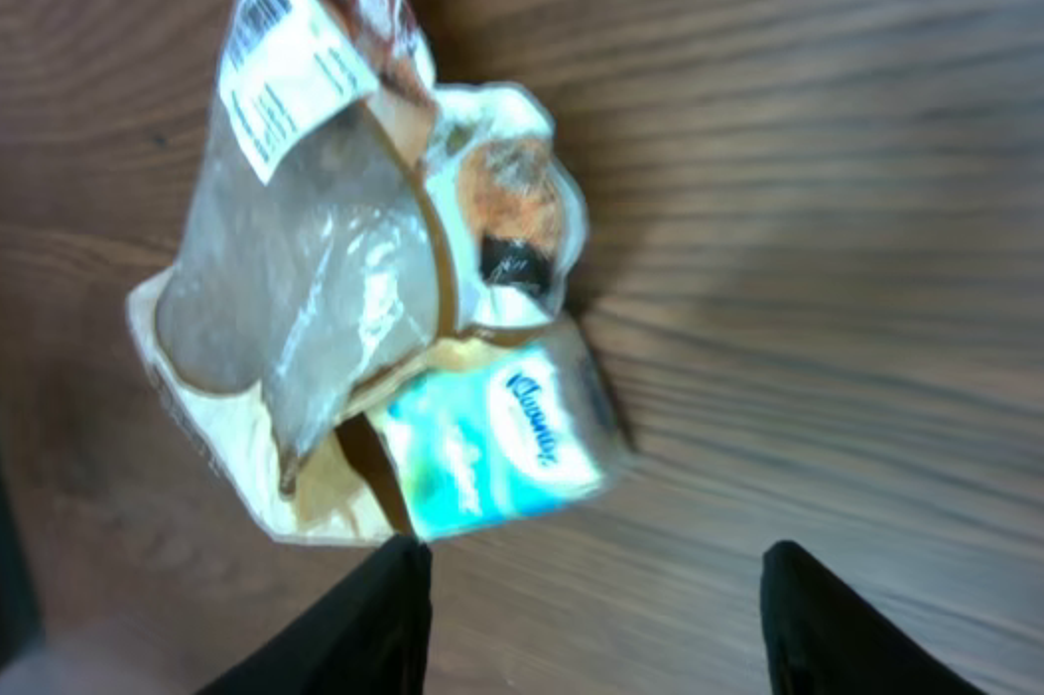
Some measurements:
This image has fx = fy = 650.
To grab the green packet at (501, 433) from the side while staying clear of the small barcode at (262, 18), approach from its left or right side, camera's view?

right

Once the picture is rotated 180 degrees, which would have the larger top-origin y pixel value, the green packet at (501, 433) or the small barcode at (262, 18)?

the small barcode

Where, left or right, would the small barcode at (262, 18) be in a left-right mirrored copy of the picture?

right

